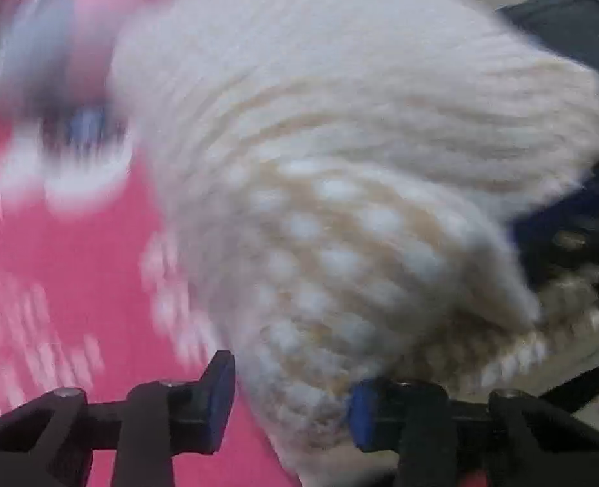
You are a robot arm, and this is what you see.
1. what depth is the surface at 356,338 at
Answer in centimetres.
I'd say 12.3 cm.
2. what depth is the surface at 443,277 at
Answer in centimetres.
I'd say 12.0 cm.
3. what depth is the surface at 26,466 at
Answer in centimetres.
I'd say 6.2 cm.
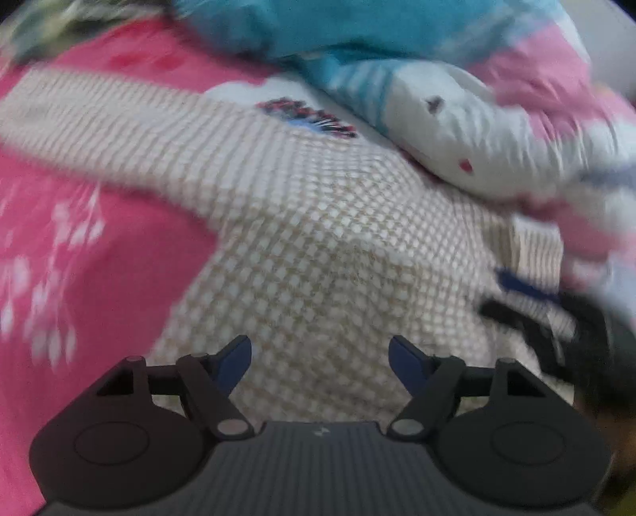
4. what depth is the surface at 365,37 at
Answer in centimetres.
I'd say 25.3 cm.
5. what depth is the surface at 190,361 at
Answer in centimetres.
I'd say 8.9 cm.
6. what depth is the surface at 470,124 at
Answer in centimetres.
I'd say 24.3 cm.
